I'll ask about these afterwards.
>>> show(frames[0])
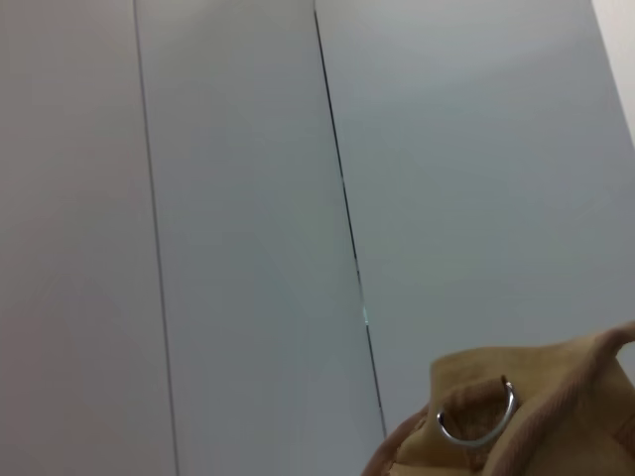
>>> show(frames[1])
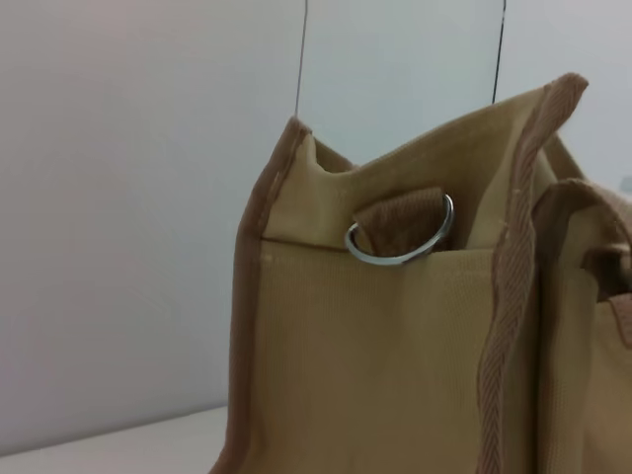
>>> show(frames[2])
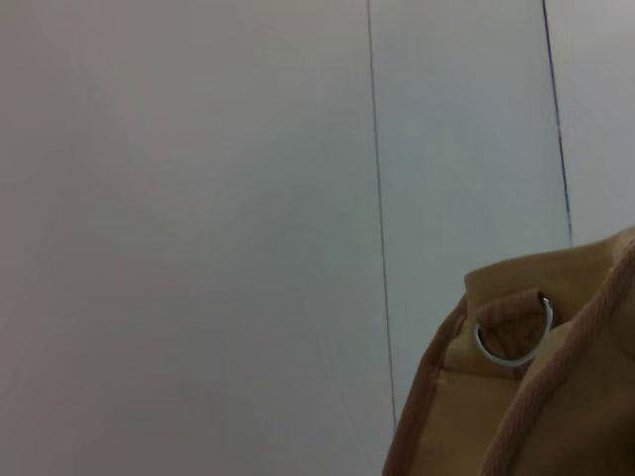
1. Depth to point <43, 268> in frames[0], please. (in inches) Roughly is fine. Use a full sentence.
From the lens, point <43, 268> in frames[0] is about 18 in away.
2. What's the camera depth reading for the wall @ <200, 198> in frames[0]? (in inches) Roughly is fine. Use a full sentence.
Looking through the camera, the wall @ <200, 198> in frames[0] is about 23 in away.
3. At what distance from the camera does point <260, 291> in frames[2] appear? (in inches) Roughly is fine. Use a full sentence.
Measured from the camera, point <260, 291> in frames[2] is 21 in away.
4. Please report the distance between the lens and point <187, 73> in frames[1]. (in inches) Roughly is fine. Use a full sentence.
The distance from the camera to point <187, 73> in frames[1] is 19 in.
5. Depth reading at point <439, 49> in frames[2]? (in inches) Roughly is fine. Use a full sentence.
Point <439, 49> in frames[2] appears at a camera distance of 27 in.
